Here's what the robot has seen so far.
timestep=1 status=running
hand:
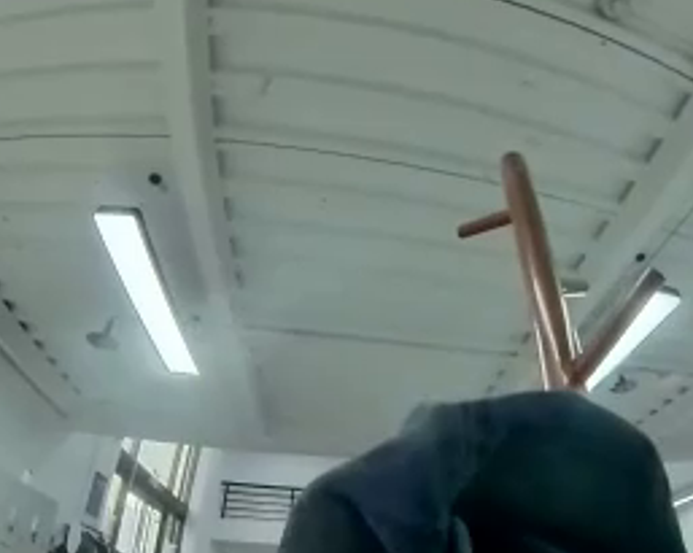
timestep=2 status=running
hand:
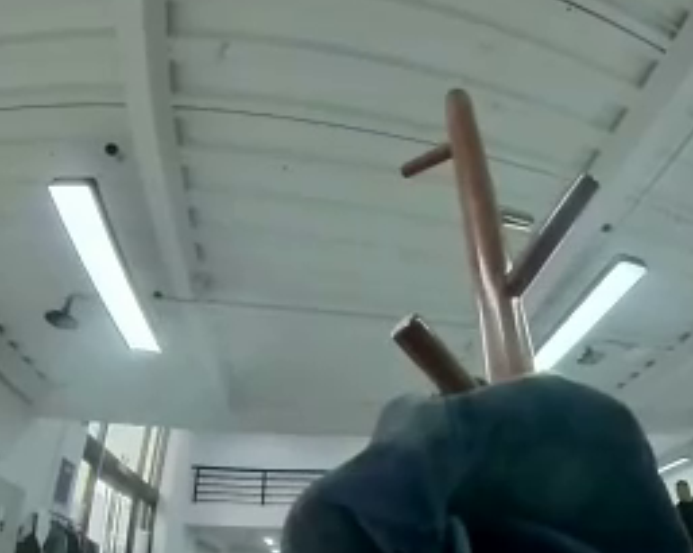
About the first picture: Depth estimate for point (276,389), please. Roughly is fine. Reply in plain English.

Roughly 324 centimetres.

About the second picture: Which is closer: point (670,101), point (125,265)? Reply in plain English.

Point (670,101), by the look of it.

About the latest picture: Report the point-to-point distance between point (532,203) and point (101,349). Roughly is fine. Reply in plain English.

roughly 322 centimetres

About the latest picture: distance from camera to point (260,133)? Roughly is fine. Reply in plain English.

180 centimetres, roughly.

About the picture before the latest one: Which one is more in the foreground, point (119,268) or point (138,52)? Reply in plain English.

Going with point (138,52).

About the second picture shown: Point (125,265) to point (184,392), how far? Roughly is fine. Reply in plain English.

That's roughly 201 centimetres.

